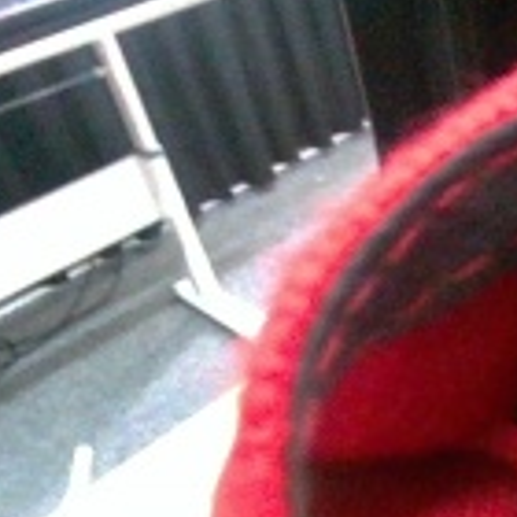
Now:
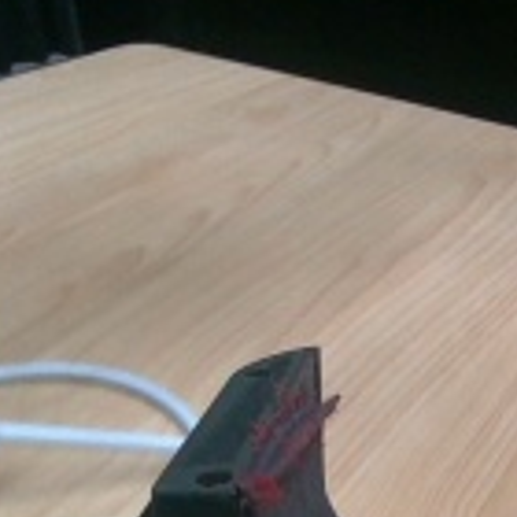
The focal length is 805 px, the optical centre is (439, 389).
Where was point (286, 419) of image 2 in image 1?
on the gripper
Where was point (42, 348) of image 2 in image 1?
out of view
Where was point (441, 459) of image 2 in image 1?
out of view
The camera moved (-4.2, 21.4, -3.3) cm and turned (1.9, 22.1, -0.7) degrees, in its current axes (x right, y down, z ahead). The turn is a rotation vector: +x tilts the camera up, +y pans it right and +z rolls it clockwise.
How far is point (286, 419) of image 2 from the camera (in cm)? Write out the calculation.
Match in image 1: it moves with the camera, so can't triangulate
Depth ≈ 9.2 cm
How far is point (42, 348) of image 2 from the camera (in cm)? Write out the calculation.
Match in image 1: out of view, so can't triangulate
Depth ≈ 31.3 cm
